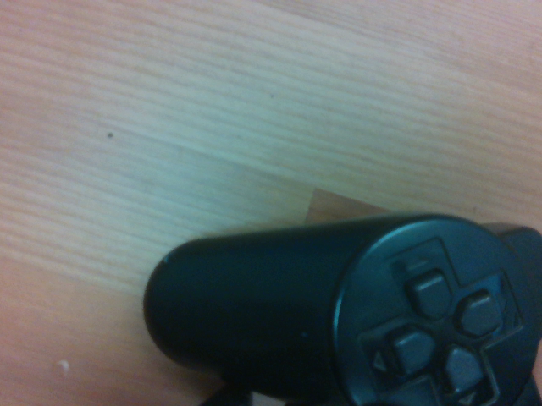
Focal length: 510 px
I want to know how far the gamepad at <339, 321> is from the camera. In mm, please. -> 96 mm.
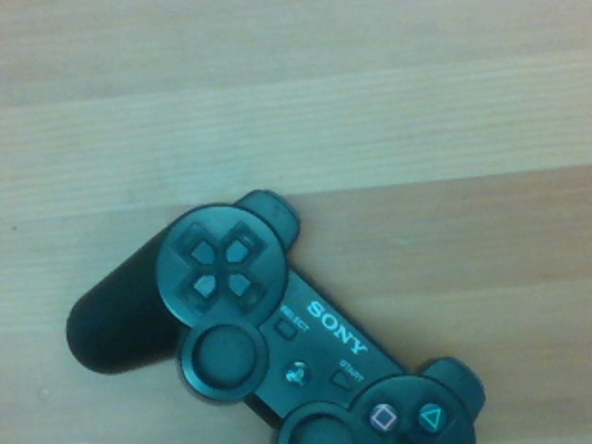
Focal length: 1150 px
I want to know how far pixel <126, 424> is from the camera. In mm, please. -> 446 mm.
